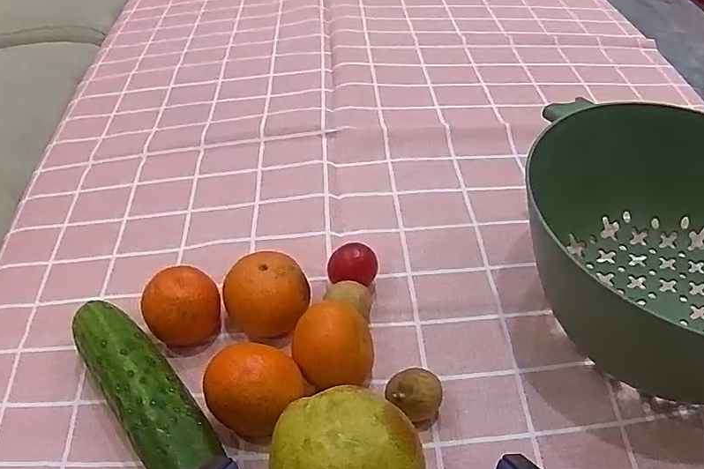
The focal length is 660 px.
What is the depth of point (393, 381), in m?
0.303
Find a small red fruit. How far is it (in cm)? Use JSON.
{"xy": [351, 263], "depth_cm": 35.3}
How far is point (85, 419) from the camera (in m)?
0.314
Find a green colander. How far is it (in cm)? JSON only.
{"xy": [699, 263], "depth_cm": 37.9}
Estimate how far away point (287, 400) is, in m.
0.288
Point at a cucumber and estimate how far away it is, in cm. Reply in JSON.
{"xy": [169, 434], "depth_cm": 26.9}
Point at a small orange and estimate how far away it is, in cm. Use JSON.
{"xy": [253, 383], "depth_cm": 28.4}
